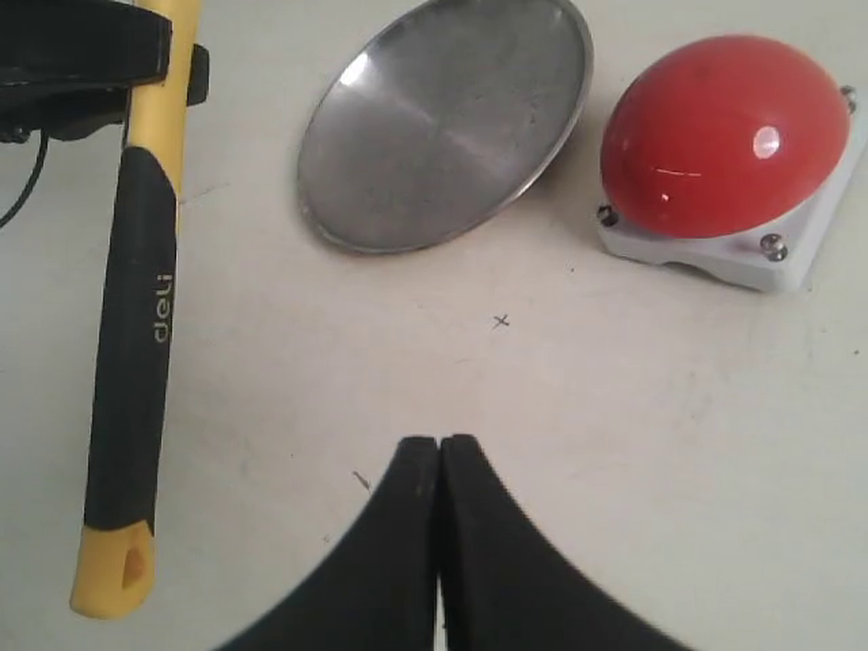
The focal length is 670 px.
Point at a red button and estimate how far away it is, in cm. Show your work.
Location: (726, 136)
Opposite edges: (606, 125), (846, 185)
Size in the image = sqrt((846 - 606)^2 + (185 - 125)^2) = 247 px
Real size: about 9.7 cm
Depth = focal length * real size / size in the image = 670 * 9.7 / 247 = 26.3 cm
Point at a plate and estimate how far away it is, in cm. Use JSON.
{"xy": [448, 122], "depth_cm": 42.0}
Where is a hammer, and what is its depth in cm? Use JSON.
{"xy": [137, 327], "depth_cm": 22.1}
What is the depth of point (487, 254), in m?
0.36
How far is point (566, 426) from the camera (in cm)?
29.4
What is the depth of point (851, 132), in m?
0.26
